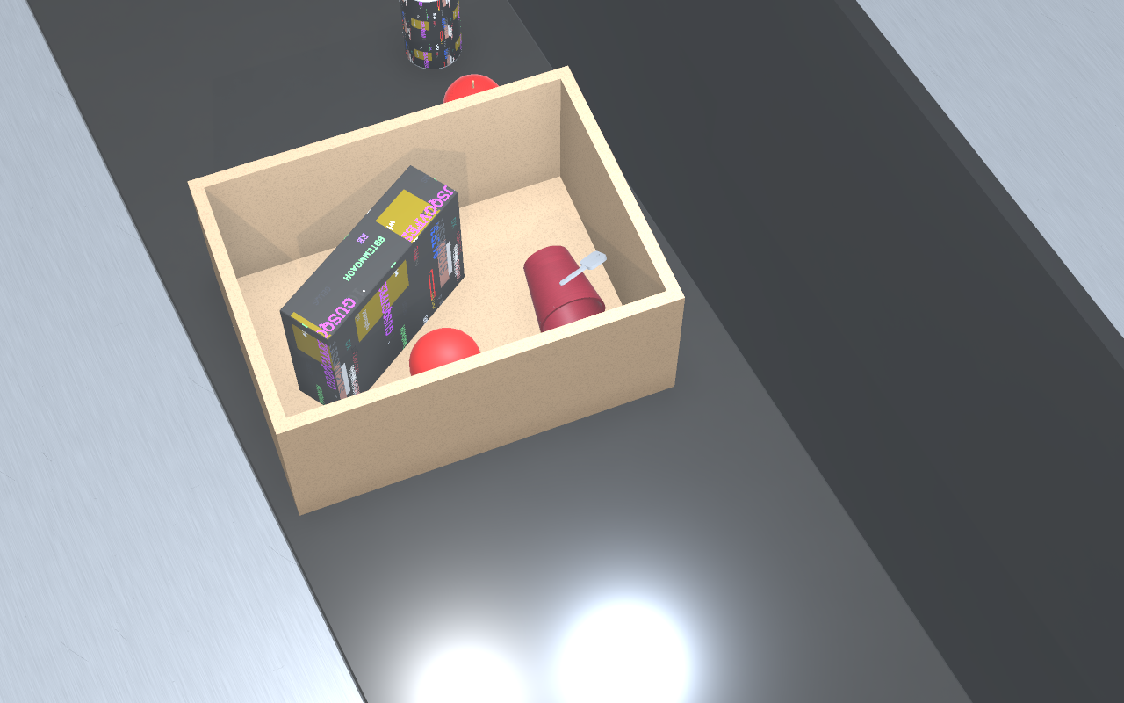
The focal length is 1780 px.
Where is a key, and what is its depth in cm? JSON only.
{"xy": [587, 264], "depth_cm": 180.0}
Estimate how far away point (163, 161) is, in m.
1.958
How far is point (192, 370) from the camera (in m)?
2.562
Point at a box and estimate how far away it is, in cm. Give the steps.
Pixel: (375, 289)
Endpoints: (297, 380), (458, 201)
Size in the image = √((458 − 297)² + (380 − 201)²) = 241 px
Actual size ≈ 24.0 cm
Distance = focal length × actual size / size in the image = 1780 × 24.0 / 241 = 177.3 cm
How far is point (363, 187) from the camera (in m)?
1.829
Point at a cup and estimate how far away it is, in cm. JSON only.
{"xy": [556, 296], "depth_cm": 178.8}
